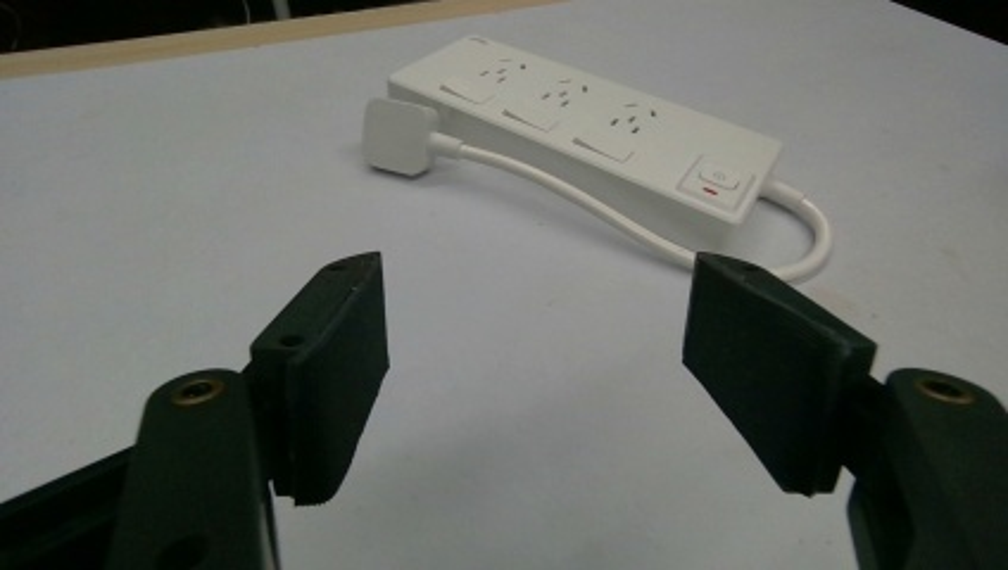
Compute the position of the strip relative to the camera in metres. Axis convention: x forward, y right, z up.
[0.284, 0.044, 0.093]
Report the vector from the camera to the plug as three numbers in metres, with axes x forward, y right, z up.
[0.267, -0.055, 0.078]
